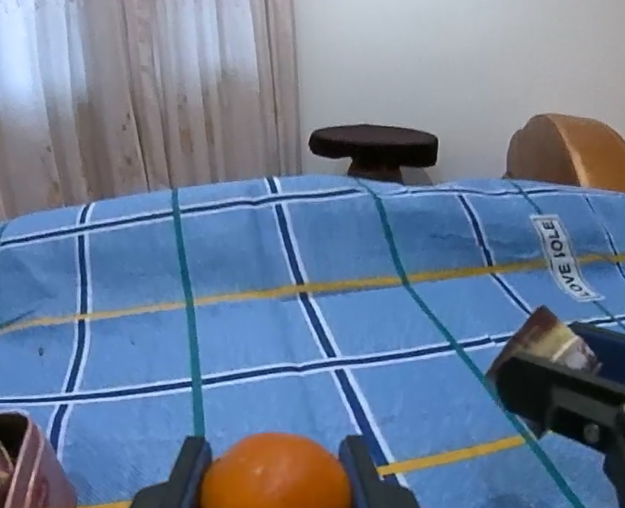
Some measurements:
Is the spot at (614, 290) farther from the camera than the spot at (443, 150), or is it the other way around? The spot at (443, 150).
Guess how far the spot at (229, 432) is from the lens. [cm] 19.9cm.
does the spot at (456, 241) exceed 20cm in distance from the camera
Write 1 for yes and 0 for no. 1
Of the spot at (345, 126) and the spot at (31, 101), which sits deeper in the scene? The spot at (345, 126).
Can you estimate how far the spot at (229, 432) is from the spot at (443, 150), in cm? 244.2cm.
What's the camera's distance to the spot at (289, 146), in cm? 241.3cm.
